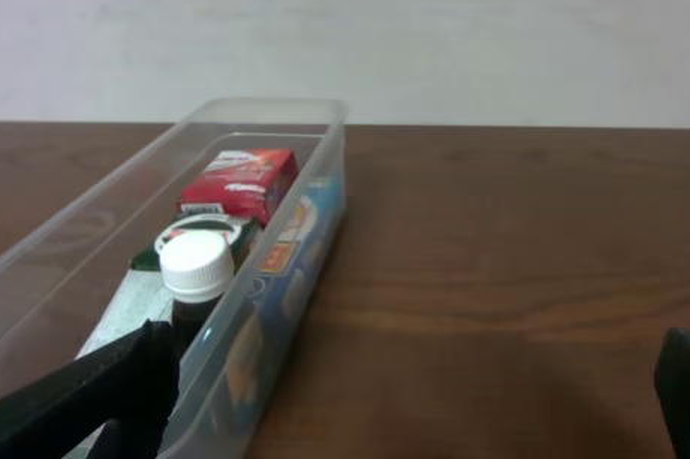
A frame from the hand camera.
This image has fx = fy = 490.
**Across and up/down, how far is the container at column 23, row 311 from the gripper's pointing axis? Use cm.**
20.6 centimetres to the left, 9.2 centimetres down

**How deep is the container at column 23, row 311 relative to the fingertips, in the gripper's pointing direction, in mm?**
about 129 millimetres

